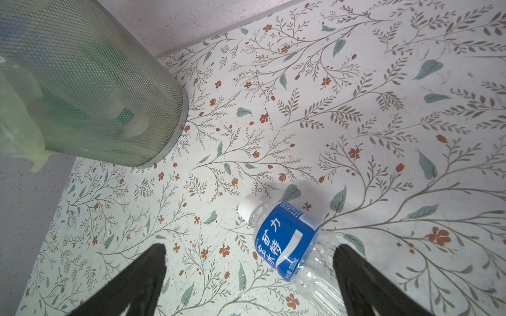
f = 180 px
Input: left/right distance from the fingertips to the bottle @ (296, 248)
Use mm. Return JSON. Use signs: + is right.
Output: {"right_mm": 41}
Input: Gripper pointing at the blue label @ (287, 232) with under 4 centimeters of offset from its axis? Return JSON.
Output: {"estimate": false}
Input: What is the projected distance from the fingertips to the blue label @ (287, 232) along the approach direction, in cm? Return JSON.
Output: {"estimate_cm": 6.2}
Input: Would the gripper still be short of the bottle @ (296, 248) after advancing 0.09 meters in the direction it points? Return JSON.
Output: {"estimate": false}
